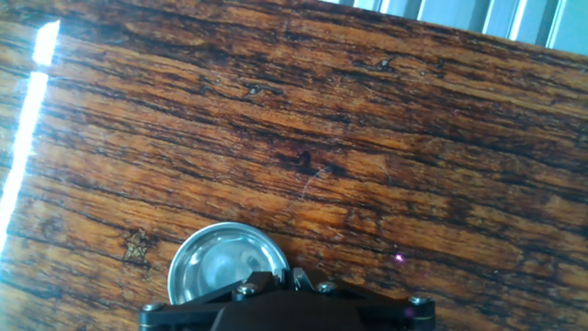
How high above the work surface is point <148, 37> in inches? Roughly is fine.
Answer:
Its height is 0 inches.
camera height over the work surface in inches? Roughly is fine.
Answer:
It's 10 inches up.
